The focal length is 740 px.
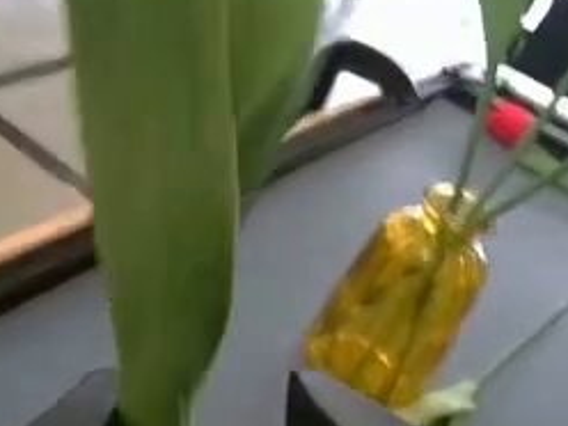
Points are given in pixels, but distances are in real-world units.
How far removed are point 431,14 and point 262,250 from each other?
352.9 centimetres

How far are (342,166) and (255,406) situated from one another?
27.3 cm

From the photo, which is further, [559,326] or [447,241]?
[559,326]

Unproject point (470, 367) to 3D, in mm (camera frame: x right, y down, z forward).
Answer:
(104, 90, 448)

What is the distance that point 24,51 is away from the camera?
2305 millimetres

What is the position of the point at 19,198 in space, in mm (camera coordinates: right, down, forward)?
(-634, -39, 1714)

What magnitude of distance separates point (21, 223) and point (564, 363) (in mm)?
1396

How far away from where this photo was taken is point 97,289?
15.05 inches

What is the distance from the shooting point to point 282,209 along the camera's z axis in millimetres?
513

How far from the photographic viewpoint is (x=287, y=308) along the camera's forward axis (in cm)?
42.9

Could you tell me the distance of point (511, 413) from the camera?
42.9 centimetres

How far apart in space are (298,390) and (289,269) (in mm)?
361

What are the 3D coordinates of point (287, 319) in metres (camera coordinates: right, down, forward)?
(0.001, 0.060, 0.422)

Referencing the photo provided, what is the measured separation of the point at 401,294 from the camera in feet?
1.173

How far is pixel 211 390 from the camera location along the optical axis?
14.02 inches

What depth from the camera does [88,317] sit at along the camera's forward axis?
36.4cm

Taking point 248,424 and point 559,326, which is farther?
point 559,326

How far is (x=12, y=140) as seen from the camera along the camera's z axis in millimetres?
1897

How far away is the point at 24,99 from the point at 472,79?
1588 millimetres

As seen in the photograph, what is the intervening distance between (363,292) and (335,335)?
0.028 m
